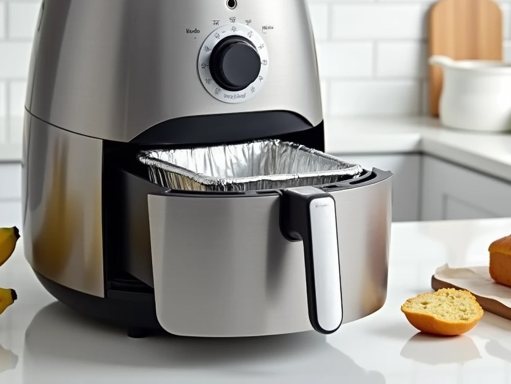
Operator: Any idea how wide the air fryer control dial at (232, 62) is, in meters? Just the number.
Robot: 0.06
Operator: what is distance between the air fryer control dial at (232, 62) and the foil loaf pan at (246, 166)
Give it in meters. Just the number.
Robot: 0.13
